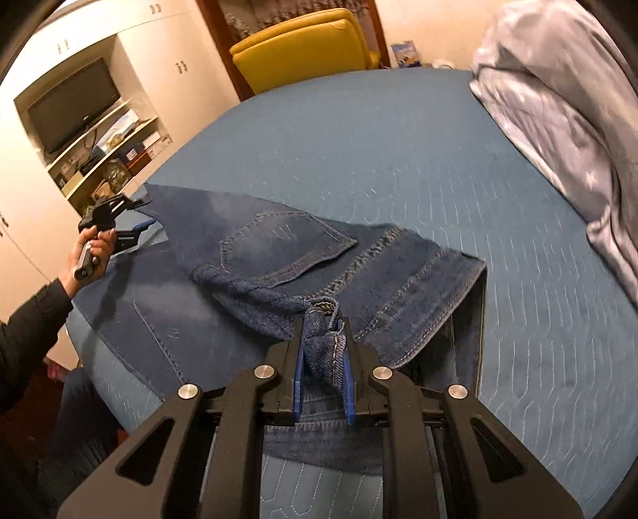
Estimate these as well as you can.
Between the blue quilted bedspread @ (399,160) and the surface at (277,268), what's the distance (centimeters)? Best guess: 30.1 centimeters.
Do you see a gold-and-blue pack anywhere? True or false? False
